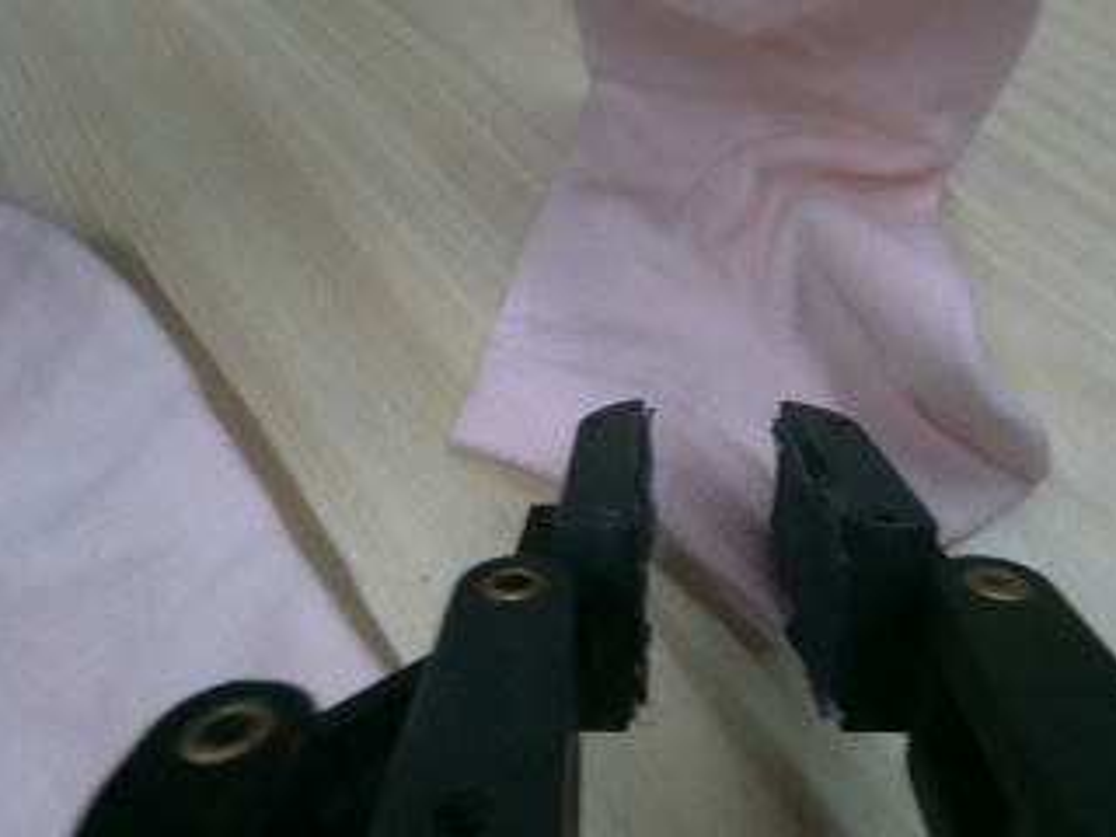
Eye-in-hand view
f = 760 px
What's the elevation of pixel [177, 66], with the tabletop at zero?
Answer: 0 cm
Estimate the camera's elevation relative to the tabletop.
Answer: 12 cm
